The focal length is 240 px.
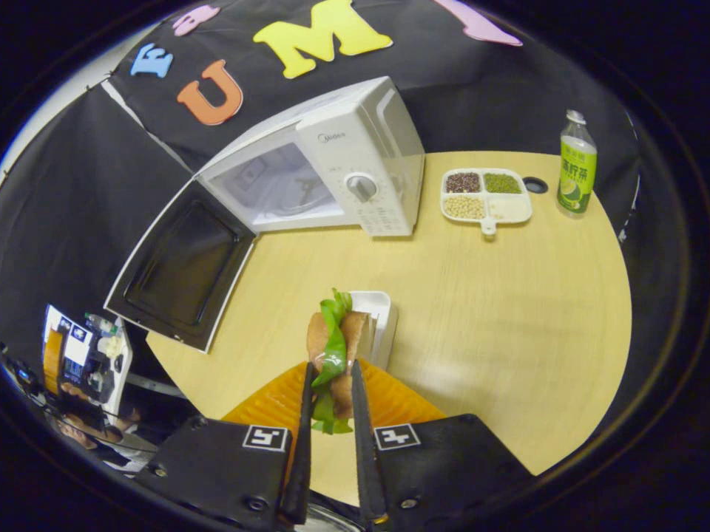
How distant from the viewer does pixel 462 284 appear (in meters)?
0.287

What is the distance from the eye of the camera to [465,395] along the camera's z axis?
200mm

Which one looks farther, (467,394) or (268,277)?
(268,277)

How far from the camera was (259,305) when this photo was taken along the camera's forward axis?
0.420 metres

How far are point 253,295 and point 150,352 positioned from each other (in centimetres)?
101.2

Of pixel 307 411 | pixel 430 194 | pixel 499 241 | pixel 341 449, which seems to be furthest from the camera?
pixel 430 194

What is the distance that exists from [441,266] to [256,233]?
17.82 inches

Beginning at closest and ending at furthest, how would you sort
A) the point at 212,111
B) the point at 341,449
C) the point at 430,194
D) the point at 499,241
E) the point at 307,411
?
the point at 307,411 < the point at 341,449 < the point at 499,241 < the point at 430,194 < the point at 212,111

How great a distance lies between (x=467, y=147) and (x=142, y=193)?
1.352 m

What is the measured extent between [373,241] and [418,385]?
266 millimetres

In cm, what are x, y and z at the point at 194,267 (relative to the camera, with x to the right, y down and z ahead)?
(-32.7, 0.3, 40.8)

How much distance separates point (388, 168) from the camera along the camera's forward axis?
0.872 feet

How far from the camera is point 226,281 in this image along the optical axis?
0.471 m

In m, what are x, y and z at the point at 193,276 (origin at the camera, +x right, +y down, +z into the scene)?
(-0.328, 0.024, 0.403)

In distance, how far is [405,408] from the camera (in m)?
0.083

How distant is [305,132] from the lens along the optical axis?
232 millimetres

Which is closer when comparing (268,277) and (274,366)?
(274,366)

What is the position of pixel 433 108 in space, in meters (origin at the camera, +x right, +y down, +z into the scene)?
(0.204, -0.425, 0.426)

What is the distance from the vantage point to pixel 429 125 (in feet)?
1.539

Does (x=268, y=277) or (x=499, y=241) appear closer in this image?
(x=499, y=241)

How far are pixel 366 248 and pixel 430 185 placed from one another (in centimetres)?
20.1

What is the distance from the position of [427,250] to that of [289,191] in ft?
1.299

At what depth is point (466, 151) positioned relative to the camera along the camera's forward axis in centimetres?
49.4
